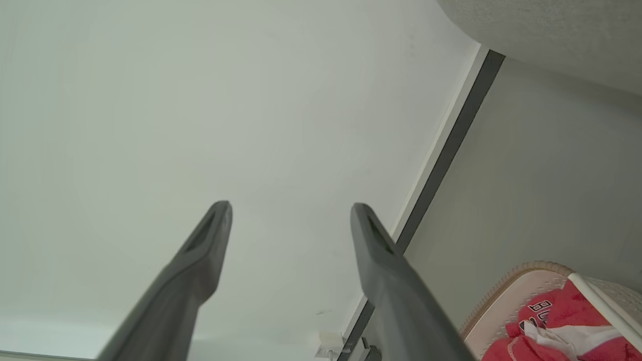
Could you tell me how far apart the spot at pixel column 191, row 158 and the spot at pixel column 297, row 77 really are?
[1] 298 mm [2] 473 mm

[1] 298 mm

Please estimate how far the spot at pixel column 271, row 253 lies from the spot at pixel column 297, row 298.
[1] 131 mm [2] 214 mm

[2] 214 mm

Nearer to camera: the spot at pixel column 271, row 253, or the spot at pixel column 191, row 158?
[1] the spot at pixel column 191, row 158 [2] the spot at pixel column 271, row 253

[1] the spot at pixel column 191, row 158

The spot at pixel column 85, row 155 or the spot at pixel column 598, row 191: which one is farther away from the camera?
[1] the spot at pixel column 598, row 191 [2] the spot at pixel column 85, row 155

[2] the spot at pixel column 85, row 155

